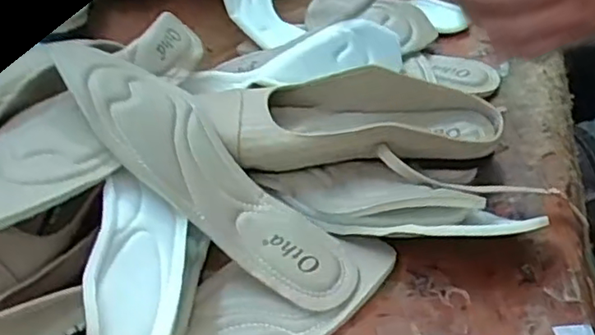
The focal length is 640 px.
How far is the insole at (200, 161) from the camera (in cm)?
41.8
